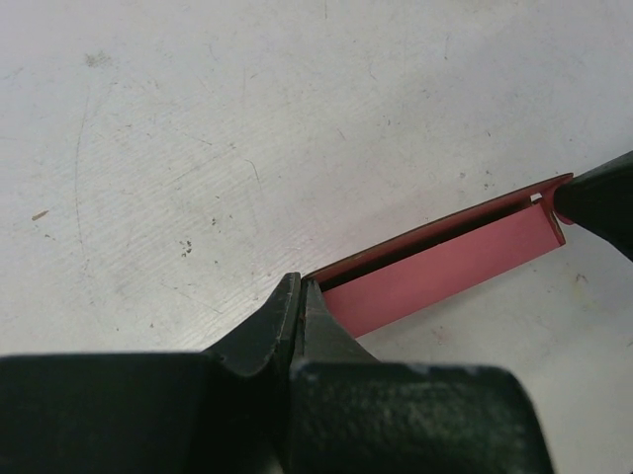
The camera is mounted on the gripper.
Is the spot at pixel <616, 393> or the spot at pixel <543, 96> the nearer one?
the spot at pixel <616, 393>
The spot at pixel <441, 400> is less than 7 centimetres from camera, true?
yes
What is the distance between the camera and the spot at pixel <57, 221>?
27.2 centimetres
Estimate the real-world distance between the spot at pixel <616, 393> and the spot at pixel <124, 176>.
35.7 centimetres
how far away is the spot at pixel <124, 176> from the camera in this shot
27.8 centimetres
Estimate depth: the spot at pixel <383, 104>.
28.5 centimetres
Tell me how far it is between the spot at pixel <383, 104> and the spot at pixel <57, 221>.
24.8 centimetres
